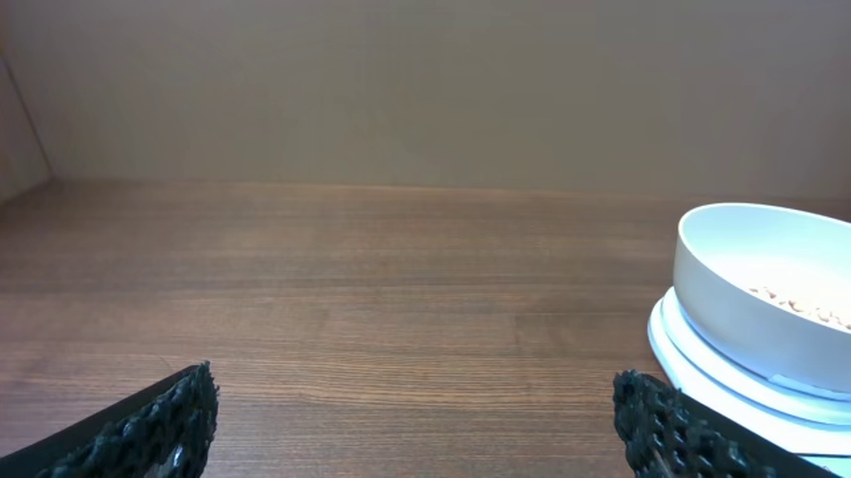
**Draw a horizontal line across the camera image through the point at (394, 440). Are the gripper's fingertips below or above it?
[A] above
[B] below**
[A] above

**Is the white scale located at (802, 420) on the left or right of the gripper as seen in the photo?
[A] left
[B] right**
[B] right

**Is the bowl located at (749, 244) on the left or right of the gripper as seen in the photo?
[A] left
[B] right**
[B] right

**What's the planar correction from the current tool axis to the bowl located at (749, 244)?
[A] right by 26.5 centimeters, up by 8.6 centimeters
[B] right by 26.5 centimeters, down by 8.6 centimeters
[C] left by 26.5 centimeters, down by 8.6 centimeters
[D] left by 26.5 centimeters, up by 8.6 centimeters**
[B] right by 26.5 centimeters, down by 8.6 centimeters

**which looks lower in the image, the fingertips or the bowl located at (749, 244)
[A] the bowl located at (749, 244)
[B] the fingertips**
[B] the fingertips

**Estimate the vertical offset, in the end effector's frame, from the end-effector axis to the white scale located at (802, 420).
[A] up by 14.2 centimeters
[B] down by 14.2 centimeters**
[B] down by 14.2 centimeters

